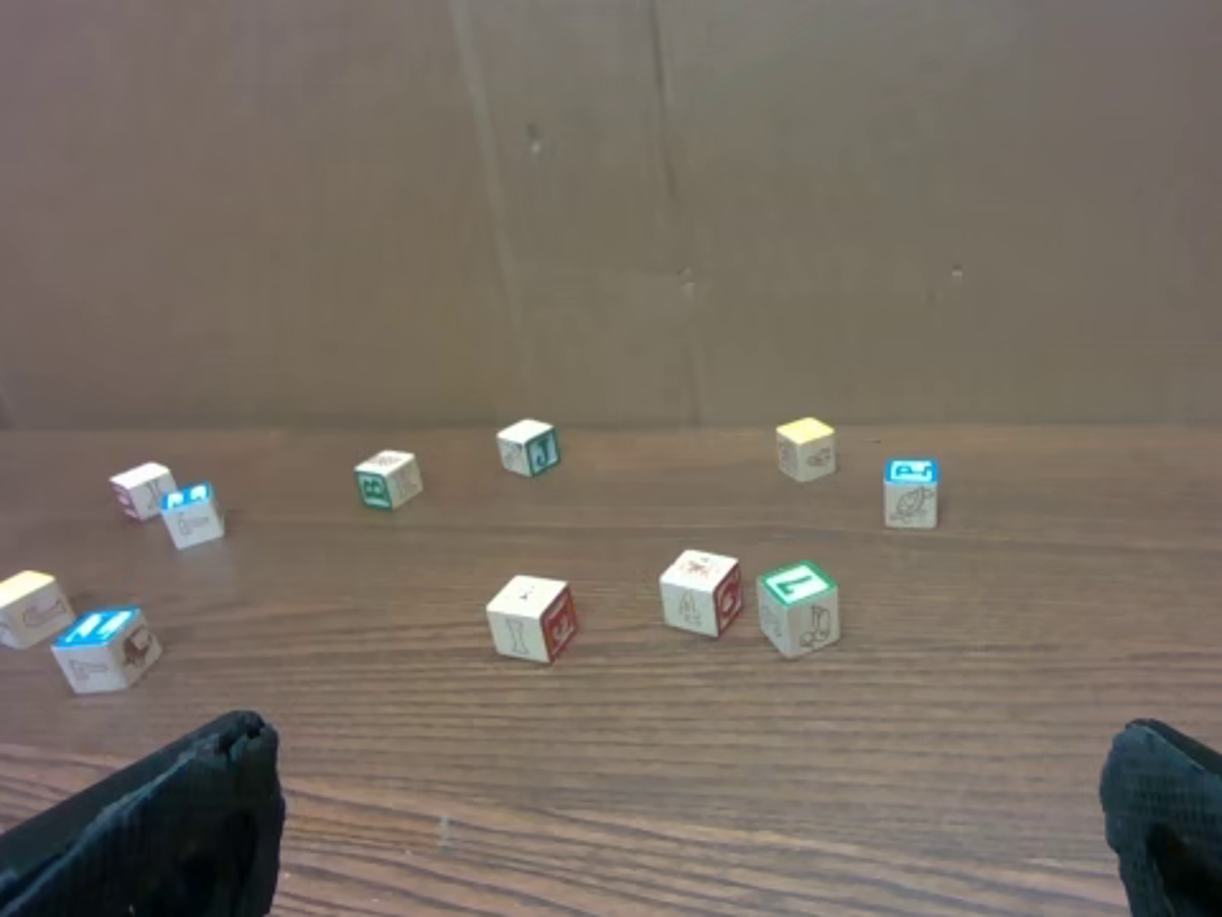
From the image, the width of the green-faced cube at (x=800, y=620) is estimated at 1.4 inches.
Edge to edge, the pale cube at (x=533, y=607) spans 1.7 inches.
Side to side, the width of the butterfly cube at (x=703, y=574) is about 1.5 inches.
The camera is separated from the butterfly cube at (x=703, y=574) by 16.1 inches.
